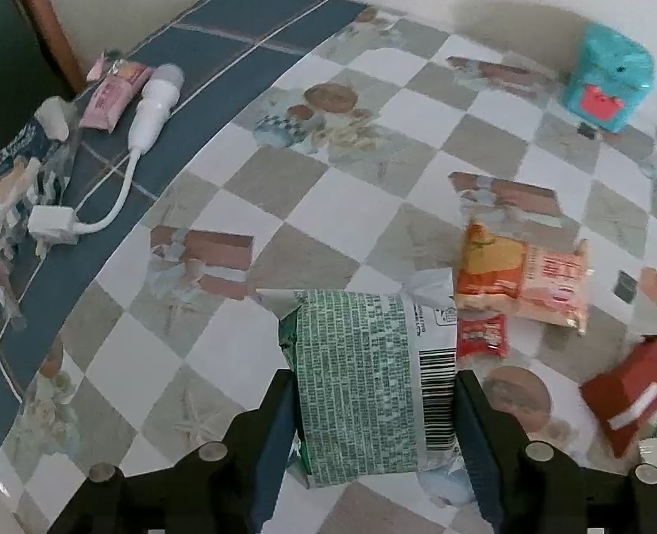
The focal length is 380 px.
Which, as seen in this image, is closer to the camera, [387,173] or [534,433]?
[534,433]

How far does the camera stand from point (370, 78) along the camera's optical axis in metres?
0.351

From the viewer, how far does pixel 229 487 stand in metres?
0.069

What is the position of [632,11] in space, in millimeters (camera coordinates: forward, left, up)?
(234, -302, 275)

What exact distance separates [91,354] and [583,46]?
1.639 ft

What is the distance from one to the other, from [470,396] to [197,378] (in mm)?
196

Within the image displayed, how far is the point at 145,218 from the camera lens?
30.0 centimetres

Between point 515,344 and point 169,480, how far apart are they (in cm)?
22.6

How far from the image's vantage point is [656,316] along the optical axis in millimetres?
220

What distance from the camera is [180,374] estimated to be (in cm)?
24.0

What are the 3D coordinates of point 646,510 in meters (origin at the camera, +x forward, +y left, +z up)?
(0.042, -0.059, -0.046)

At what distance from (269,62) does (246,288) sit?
0.876 feet

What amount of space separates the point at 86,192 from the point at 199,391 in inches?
9.34

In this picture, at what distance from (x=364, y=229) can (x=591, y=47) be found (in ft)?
0.903

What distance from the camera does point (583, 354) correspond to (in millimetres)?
218

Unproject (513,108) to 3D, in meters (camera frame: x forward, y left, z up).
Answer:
(0.323, -0.178, 0.160)

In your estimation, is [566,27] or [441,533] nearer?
[441,533]

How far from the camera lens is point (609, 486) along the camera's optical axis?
55 mm

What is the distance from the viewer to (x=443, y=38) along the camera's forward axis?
377mm

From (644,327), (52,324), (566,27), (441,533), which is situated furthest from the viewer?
(566,27)

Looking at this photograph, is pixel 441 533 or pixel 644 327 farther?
pixel 644 327

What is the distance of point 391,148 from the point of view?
0.307 metres

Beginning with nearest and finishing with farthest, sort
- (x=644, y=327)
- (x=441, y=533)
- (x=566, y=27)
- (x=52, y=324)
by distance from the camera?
1. (x=441, y=533)
2. (x=644, y=327)
3. (x=52, y=324)
4. (x=566, y=27)
